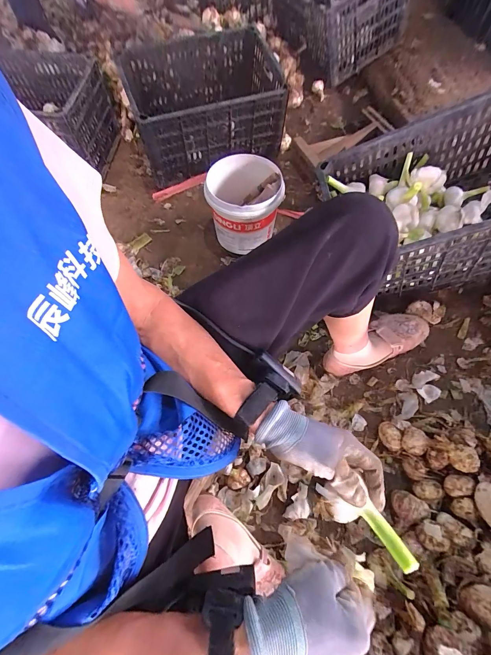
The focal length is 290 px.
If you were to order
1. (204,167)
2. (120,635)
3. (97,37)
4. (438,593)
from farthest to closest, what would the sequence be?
(97,37) → (204,167) → (438,593) → (120,635)

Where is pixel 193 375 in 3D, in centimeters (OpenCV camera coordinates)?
(-5.9, 5.5, 33.1)

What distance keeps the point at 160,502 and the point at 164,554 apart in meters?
0.063

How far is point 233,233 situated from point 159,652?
75.2 cm

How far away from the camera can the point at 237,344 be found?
1.178 feet

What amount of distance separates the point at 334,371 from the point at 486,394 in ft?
1.033

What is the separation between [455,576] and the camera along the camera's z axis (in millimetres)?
473

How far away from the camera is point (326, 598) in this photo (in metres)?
0.255

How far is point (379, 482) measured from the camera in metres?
0.312

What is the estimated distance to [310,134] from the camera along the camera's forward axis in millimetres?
1076

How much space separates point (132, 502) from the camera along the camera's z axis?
0.842 feet

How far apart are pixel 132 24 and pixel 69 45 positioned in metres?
0.320

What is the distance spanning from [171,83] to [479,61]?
1.058m

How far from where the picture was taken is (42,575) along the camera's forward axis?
15.2cm

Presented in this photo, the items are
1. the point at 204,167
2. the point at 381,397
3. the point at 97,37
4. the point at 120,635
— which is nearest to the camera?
the point at 120,635

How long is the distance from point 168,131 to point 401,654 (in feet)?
3.909

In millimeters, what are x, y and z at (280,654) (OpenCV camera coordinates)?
(28, 259, 231)

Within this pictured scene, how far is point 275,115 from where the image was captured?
88.0cm

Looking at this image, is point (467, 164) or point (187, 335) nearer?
point (187, 335)

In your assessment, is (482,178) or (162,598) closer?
(162,598)

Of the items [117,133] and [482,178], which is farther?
[117,133]

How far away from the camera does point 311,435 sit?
300mm

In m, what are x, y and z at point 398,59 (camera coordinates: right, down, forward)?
(0.486, -0.850, 0.922)
